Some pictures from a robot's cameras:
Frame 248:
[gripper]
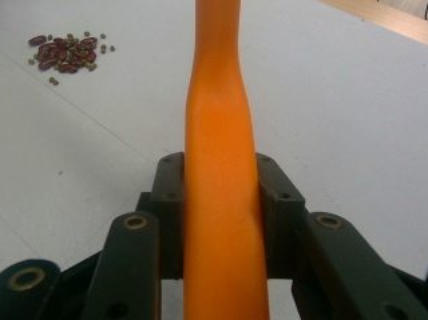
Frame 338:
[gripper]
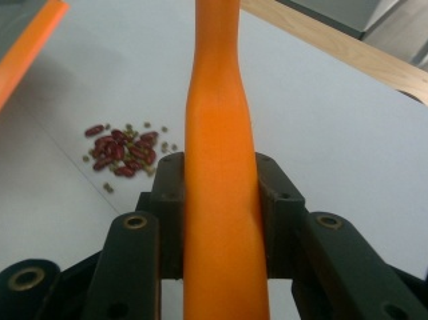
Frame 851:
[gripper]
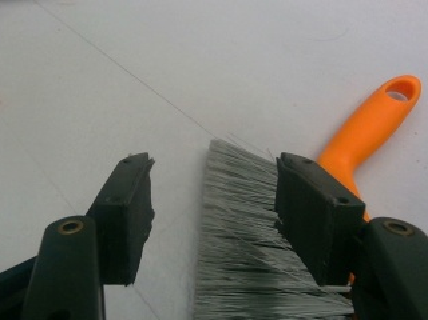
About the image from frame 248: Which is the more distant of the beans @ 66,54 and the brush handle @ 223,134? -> beans
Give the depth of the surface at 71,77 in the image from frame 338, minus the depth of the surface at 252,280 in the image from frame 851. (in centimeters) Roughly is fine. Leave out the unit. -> 14
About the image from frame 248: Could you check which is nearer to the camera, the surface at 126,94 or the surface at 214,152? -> surface at 214,152
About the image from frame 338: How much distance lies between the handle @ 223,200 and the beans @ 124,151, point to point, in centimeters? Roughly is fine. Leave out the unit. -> 17
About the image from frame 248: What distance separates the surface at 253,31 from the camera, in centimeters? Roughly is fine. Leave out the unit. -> 31
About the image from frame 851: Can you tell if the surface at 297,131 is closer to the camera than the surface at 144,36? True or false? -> true
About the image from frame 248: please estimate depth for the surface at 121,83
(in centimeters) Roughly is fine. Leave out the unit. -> 25
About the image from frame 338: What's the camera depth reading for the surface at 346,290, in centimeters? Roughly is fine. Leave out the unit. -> 5
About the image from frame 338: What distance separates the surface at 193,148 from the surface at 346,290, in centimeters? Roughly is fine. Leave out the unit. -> 6
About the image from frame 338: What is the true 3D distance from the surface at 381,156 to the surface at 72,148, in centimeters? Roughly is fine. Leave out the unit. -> 26
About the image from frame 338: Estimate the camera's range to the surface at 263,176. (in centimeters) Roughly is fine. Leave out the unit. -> 9
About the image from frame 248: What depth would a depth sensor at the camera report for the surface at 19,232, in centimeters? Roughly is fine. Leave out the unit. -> 17
